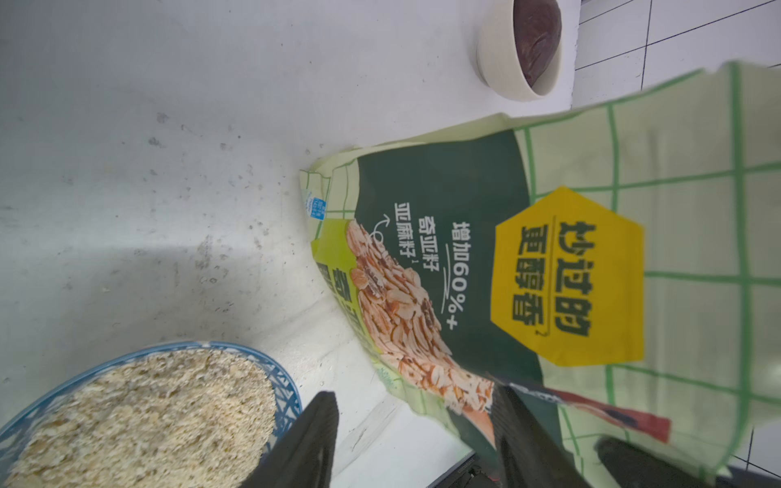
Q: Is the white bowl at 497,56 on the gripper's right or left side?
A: Right
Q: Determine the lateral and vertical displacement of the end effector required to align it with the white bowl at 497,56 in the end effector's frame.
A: 9.3 centimeters to the right, then 12.1 centimeters up
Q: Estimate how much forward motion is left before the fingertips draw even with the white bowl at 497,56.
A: 25.9 centimeters
